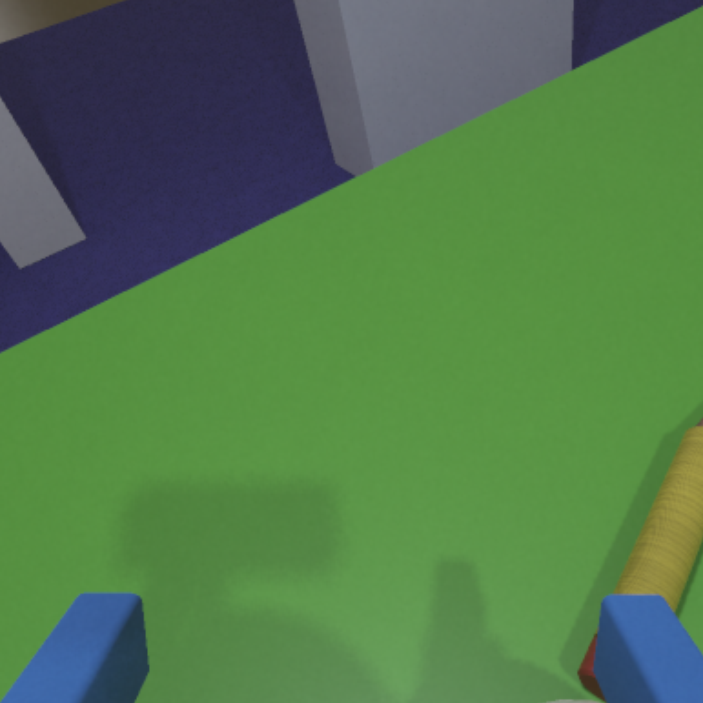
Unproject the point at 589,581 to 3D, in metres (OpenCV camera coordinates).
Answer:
(0.081, 0.078, 0.207)

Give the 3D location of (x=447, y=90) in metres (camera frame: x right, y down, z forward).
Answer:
(0.253, -0.687, 1.630)

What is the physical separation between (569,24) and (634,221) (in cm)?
168.7

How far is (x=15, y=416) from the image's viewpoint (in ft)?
1.093

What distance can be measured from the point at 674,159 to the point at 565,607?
29.5cm

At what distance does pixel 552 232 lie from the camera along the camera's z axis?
34.7cm

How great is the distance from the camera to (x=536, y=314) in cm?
30.4

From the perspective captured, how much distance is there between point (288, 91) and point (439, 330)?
2.247 meters

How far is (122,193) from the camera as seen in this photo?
199.6 cm

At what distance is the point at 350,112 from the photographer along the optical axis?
158.9 centimetres

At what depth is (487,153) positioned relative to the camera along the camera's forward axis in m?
0.425

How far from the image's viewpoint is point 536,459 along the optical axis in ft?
0.804

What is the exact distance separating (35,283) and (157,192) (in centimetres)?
46.0

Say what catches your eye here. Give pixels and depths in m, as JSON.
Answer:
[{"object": "marker", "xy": [676, 518], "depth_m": 0.197}]

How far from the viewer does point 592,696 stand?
7.20 inches
